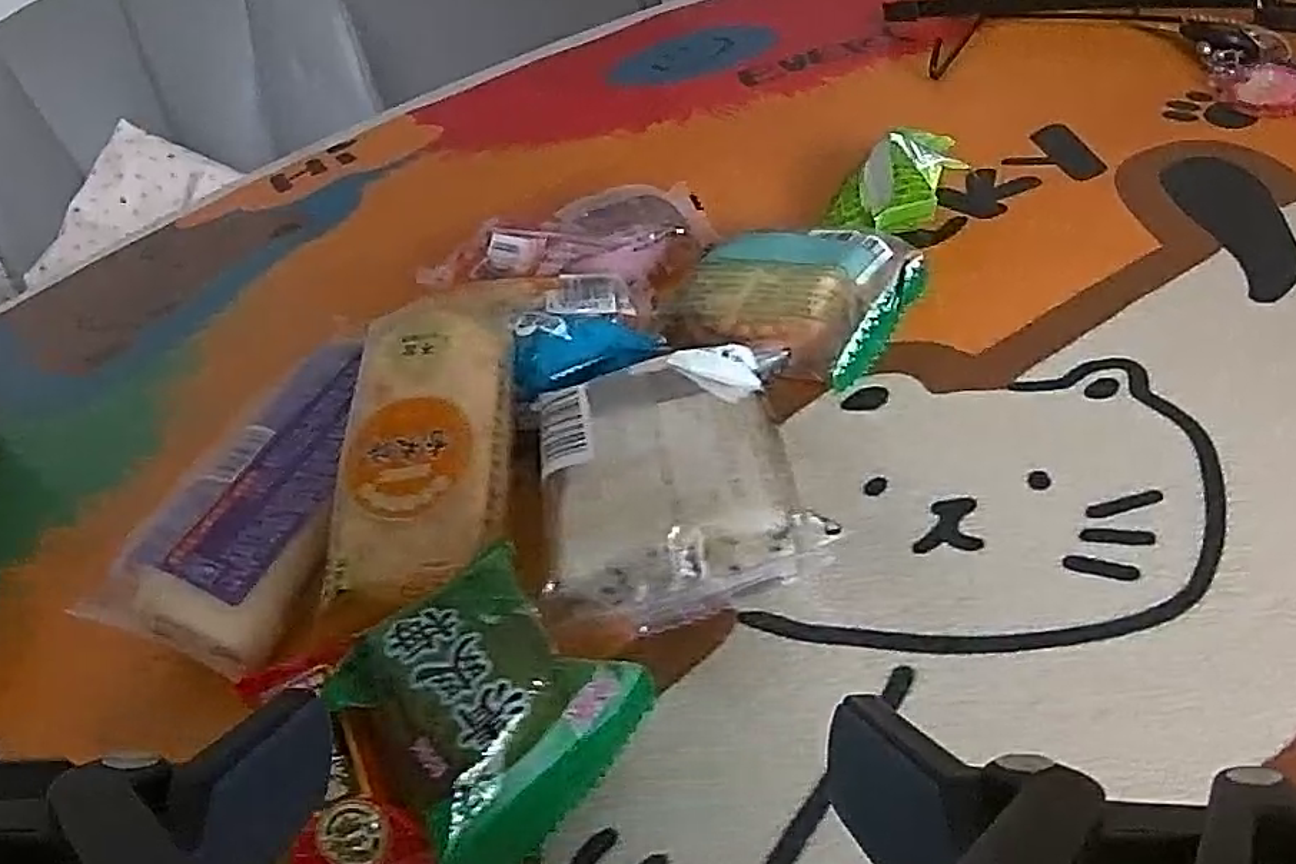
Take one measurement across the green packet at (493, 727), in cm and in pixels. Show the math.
Physical size: about 4.7 cm
Edges: (381, 625), (577, 804)
Size in the image = sqrt((577 - 381)^2 + (804 - 625)^2) = 265 px
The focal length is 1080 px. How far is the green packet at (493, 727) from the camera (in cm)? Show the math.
Depth = focal length * physical size / size in the image = 1080 * 4.7 / 265 = 19.2 cm
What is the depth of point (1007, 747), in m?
0.174
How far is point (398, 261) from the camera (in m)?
0.430
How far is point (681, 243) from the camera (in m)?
0.334
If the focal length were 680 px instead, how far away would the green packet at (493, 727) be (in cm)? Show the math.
Depth = focal length * physical size / size in the image = 680 * 4.7 / 265 = 12.1 cm
